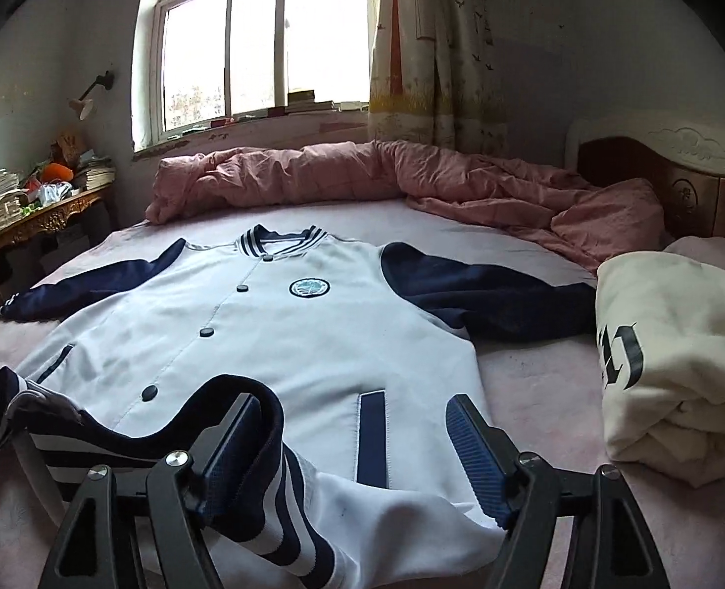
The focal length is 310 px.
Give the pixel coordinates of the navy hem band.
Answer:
(270, 465)

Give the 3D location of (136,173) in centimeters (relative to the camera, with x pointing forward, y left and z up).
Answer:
(118.9, 117.5, 66.7)

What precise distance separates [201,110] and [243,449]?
175.1cm

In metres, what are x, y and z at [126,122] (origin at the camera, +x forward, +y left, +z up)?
(1.057, 1.235, 0.959)

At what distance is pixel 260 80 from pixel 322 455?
1.638 metres

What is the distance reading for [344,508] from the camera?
5.46 inches

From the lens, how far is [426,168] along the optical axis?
0.871 meters

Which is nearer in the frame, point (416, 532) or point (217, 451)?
point (217, 451)

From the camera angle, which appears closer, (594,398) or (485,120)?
(594,398)

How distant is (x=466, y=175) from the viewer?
78.4 centimetres

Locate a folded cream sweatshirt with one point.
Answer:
(676,354)

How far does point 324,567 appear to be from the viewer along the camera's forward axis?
0.323ft

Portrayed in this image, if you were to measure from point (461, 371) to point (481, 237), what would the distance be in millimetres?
481

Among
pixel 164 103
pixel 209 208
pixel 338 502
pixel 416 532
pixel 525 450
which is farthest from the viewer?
pixel 164 103

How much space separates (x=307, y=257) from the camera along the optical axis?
52.8 cm

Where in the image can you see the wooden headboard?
[652,171]

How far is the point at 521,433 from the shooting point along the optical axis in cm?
19.3

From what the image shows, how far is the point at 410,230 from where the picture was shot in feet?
2.232

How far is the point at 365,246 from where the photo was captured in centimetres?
53.9

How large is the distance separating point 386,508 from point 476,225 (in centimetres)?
69.4
